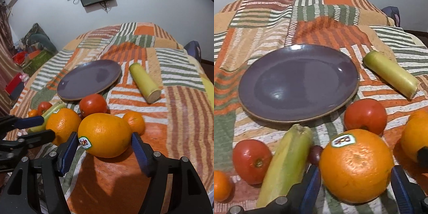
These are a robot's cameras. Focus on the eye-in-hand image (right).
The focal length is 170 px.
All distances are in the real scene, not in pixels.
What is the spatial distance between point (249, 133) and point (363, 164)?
15.1cm

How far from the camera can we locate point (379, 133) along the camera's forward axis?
172 mm

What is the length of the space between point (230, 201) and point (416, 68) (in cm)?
39.1

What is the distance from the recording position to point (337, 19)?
0.439 m

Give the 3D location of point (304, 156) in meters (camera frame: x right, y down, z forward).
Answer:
(-0.017, 0.047, 0.154)

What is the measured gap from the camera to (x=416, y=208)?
0.058m

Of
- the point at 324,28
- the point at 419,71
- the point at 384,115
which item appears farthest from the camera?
the point at 324,28

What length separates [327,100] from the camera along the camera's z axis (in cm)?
22.1

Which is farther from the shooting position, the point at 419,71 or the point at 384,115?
the point at 419,71

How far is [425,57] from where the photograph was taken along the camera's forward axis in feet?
1.083

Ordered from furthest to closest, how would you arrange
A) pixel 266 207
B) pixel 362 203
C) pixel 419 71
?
pixel 419 71 > pixel 362 203 > pixel 266 207

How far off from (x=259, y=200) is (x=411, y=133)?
0.151 metres

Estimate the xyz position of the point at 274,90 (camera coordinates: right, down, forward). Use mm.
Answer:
(-73, -27, 246)

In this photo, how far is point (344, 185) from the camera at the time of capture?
11.6 cm

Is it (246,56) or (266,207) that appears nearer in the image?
(266,207)

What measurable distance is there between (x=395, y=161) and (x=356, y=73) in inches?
5.70

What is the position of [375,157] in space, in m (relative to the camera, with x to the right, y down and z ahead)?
(0.042, 0.040, 0.120)

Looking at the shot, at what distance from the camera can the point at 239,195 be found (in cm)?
14.7

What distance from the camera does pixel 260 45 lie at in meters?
0.322

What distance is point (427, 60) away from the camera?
324mm

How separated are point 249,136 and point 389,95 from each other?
0.208 m

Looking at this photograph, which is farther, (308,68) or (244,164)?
(308,68)

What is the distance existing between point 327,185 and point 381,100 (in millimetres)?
149
